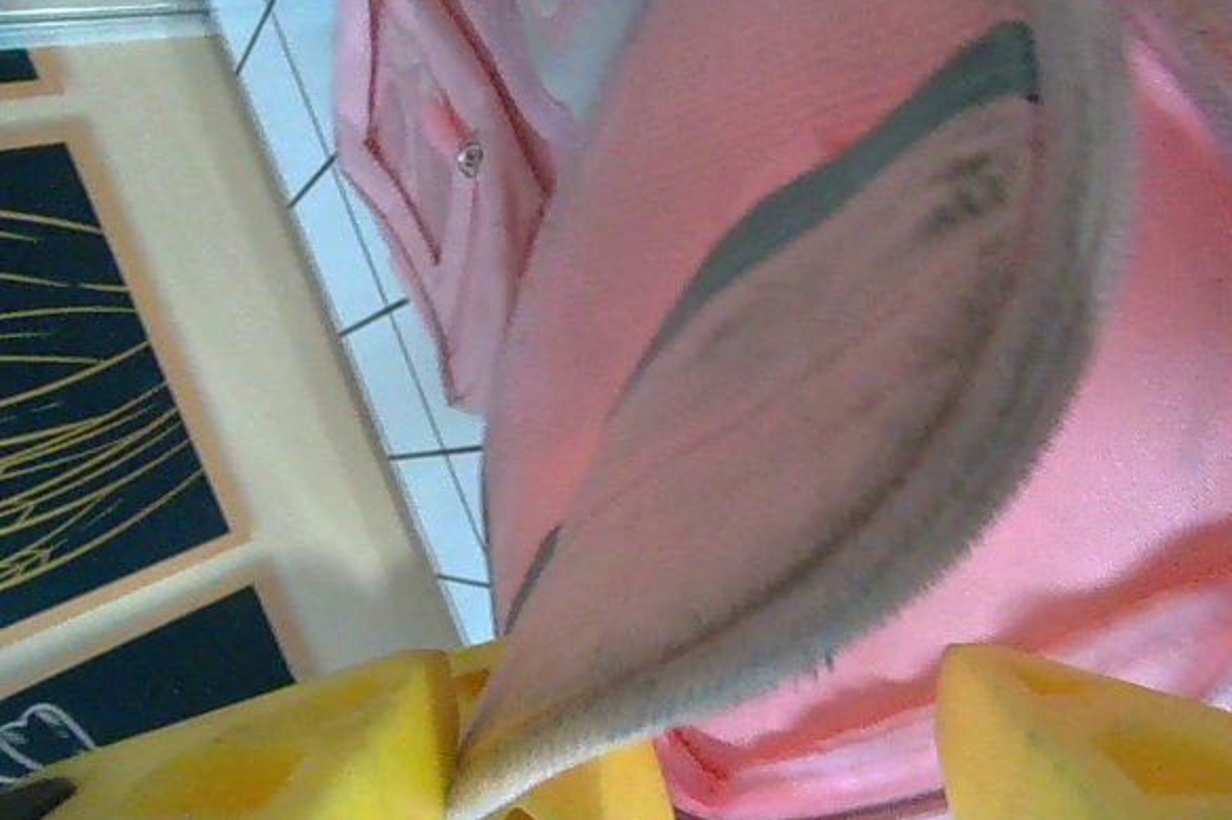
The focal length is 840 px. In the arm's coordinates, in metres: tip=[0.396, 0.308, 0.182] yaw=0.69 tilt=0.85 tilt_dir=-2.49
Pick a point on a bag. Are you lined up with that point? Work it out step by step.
Bag: pixel (1182, 500)
Spot straight below the gripper: (692, 691)
Gap right in the picture ≈ 0.022 m
Gap up in the picture ≈ 0.000 m
Picture right, in the arm's axes = (cos(yaw), sin(yaw)) = (cos(0.69), sin(0.69)) = (0.771, 0.637)
Picture up, in the arm's axes = (-sin(yaw), cos(yaw)) = (-0.637, 0.771)
Move = gap right × picture right + gap up × picture up = 0.022 × (0.771, 0.637) + 0.000 × (-0.637, 0.771) = (0.017, 0.014) m
New position = tip + move = (0.396, 0.308) + (0.017, 0.014) = (0.413, 0.322) m
Length of the move = √(0.017² + 0.014²) = 0.022 m
Lined up (within 0.02 m)? 0.022 ≥ 0.02, so no
